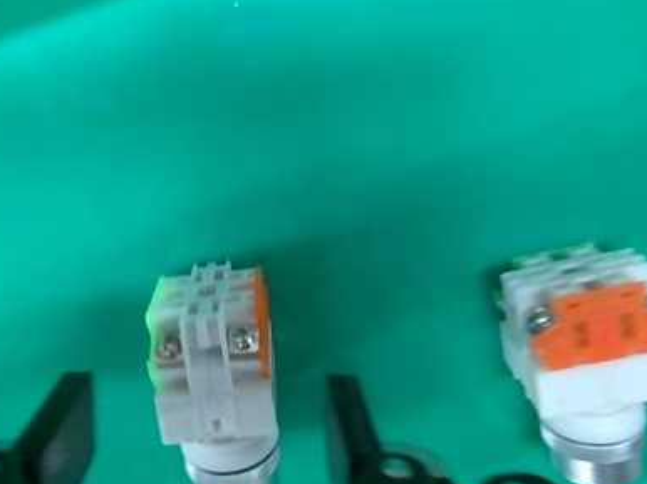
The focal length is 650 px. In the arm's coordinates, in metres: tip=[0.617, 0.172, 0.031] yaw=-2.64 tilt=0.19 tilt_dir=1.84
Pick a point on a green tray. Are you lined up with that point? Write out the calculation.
Green tray: at (433, 20)
Going straight down, the gripper lands at: (209, 406)
Gap right in the image: about 0.058 m
Gap up in the image: about 0.093 m
Image right, in the arm's axes = (cos(yaw), sin(yaw)) = (cos(-2.64), sin(-2.64)) = (-0.877, -0.481)
Image up, in the arm's axes = (-sin(yaw), cos(yaw)) = (0.481, -0.877)
Move = gap right * image right + gap up * image up = 0.058 * (-0.877, -0.481) + 0.093 * (0.481, -0.877) = (-0.006, -0.109) m
Target = tip + move = (0.617, 0.172) + (-0.006, -0.109) = (0.611, 0.063) m
Length of the move = sqrt((-0.006)^2 + (-0.109)^2) = 0.109 m
Lined up (within 0.02 m)? 0.109 >= 0.02, so no
